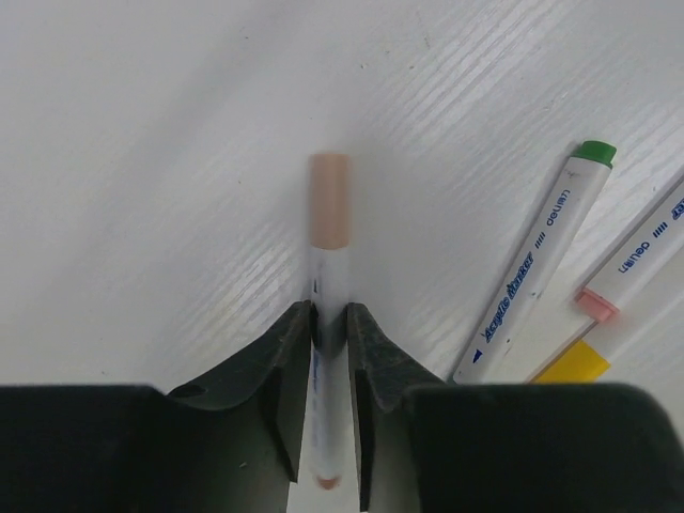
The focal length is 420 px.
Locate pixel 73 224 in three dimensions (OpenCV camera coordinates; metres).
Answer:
(-0.096, -0.013, 0.147)

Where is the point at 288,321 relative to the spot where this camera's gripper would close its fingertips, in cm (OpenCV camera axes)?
(-1.0, 0.1, -3.0)

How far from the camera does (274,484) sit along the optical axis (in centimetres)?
8.0

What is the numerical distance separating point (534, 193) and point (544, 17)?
0.176ft

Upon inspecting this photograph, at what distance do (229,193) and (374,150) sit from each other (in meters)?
0.051

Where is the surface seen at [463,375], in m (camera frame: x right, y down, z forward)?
(0.042, 0.040, 0.148)

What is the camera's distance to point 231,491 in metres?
0.060

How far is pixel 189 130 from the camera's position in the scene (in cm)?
13.8

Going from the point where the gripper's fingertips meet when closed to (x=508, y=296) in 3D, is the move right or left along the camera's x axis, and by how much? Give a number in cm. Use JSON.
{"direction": "right", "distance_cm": 6.1}

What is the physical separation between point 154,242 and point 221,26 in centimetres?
7.5

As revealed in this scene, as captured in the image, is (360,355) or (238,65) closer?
(360,355)

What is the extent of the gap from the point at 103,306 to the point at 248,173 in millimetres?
74

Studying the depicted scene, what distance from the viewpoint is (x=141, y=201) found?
14.4 centimetres

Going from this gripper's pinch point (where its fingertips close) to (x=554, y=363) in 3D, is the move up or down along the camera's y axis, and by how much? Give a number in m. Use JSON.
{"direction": "down", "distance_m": 0.020}

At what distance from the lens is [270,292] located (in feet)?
0.491

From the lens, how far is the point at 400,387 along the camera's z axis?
74 mm

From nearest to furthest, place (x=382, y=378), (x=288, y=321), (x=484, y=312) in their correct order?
(x=382, y=378)
(x=288, y=321)
(x=484, y=312)

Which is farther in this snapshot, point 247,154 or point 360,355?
point 247,154

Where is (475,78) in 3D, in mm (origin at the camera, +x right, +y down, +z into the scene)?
(41, -58, 131)

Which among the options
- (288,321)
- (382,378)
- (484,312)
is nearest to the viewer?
(382,378)

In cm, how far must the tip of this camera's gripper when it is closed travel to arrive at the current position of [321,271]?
1.4

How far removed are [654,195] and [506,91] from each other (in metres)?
0.061

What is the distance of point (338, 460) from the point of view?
0.159 meters

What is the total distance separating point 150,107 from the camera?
5.38 inches

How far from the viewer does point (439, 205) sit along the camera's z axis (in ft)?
0.462

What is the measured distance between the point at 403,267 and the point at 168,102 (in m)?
0.096

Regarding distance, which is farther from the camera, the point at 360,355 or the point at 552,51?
the point at 552,51
